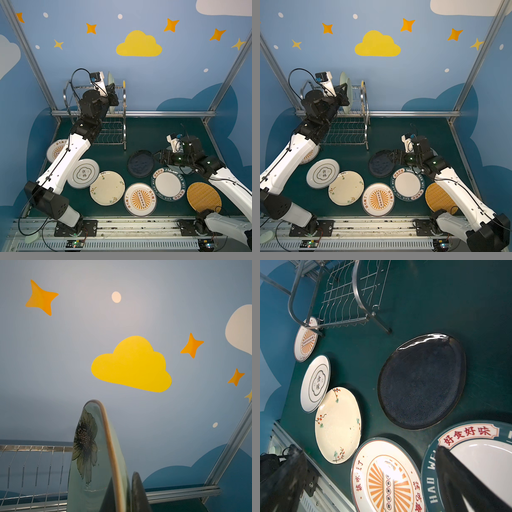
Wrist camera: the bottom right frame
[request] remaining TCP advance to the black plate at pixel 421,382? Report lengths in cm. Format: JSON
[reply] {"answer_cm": 19}
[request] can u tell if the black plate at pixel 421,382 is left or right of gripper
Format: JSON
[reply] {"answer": "right"}
